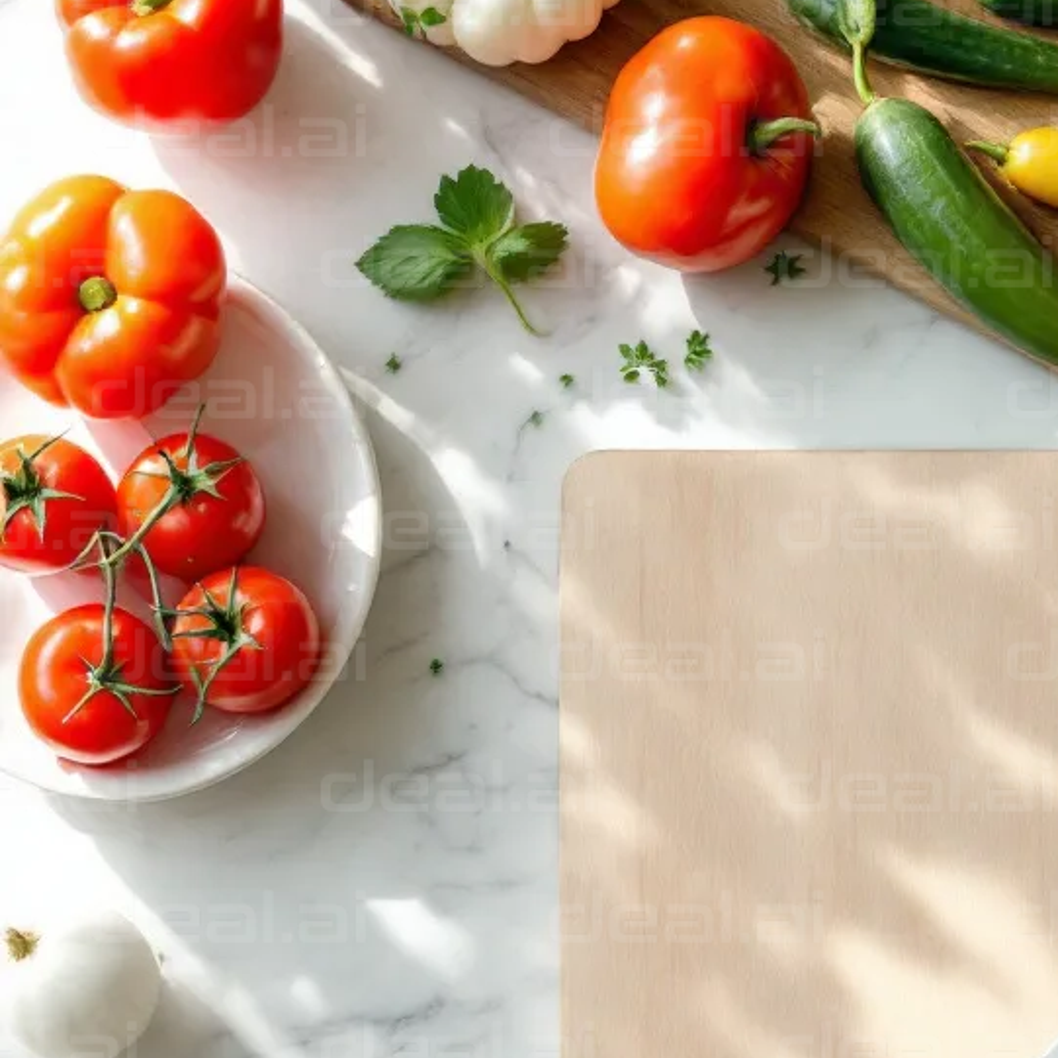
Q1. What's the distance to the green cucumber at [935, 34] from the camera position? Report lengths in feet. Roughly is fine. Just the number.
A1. 4

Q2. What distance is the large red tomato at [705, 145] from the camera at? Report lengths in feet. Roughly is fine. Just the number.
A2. 4

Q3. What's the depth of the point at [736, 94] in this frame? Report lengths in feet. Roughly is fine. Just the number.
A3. 4

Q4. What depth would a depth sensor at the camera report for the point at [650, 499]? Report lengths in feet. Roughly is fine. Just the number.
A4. 4

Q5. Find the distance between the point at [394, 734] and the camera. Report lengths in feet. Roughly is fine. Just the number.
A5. 4

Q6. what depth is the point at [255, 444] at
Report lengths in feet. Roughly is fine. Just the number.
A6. 4

